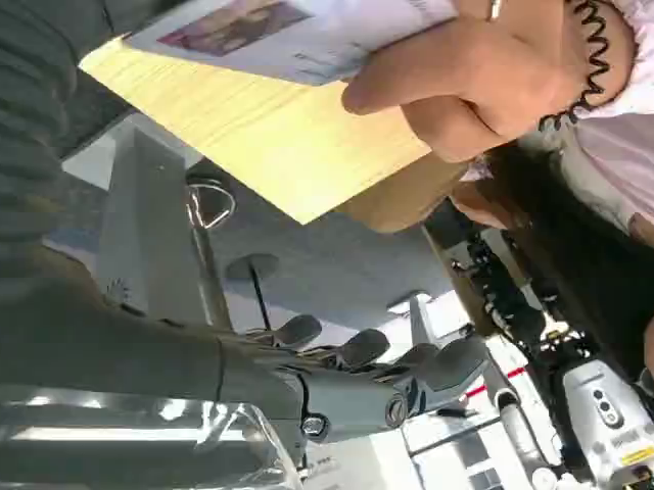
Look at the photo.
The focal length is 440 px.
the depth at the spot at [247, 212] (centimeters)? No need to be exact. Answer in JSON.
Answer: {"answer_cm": 188}
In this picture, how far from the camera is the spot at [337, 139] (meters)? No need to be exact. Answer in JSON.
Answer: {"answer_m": 0.51}
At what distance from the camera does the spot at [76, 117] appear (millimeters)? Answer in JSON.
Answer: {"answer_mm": 1232}
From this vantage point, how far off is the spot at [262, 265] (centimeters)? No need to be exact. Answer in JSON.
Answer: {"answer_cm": 232}
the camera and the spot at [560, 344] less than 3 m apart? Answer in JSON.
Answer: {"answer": true}
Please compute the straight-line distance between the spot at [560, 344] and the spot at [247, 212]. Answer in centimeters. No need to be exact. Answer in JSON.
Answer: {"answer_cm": 136}
